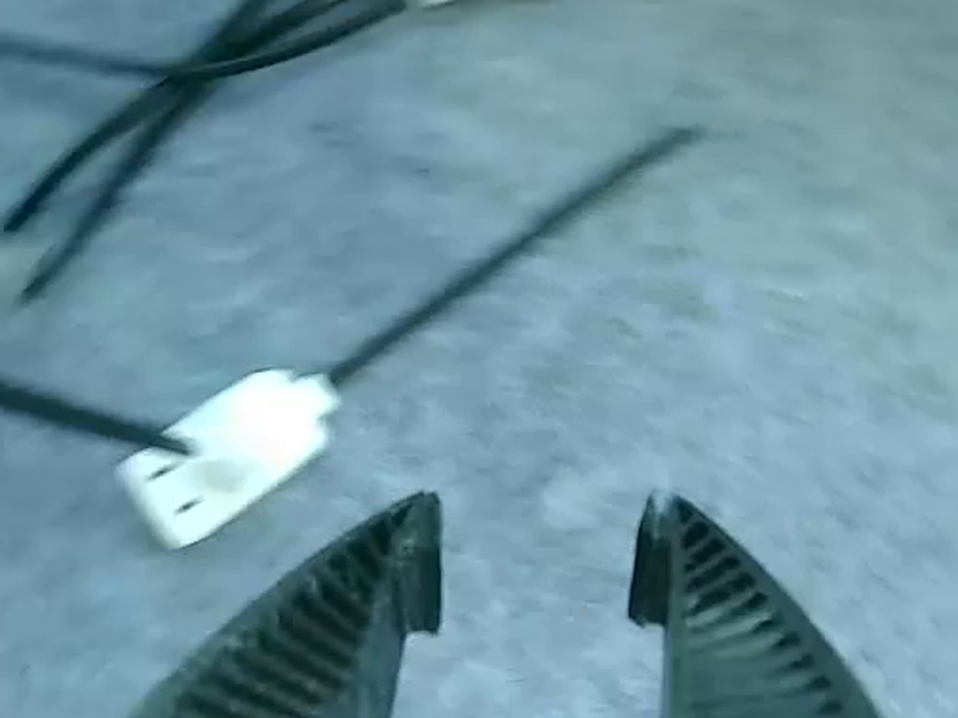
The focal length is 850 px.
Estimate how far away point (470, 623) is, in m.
0.259
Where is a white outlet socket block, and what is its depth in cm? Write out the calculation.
Position in the image: (259, 430)
Opposite edges: (204, 405), (267, 493)
Apparent size = √((267 − 204)² + (493 − 405)²) = 108 px
Physical size ≈ 3.1 cm
Distance = focal length × physical size ÷ apparent size = 850 × 3.1 ÷ 108 = 24.4 cm
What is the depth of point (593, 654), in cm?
26.0
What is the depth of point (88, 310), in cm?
25.5
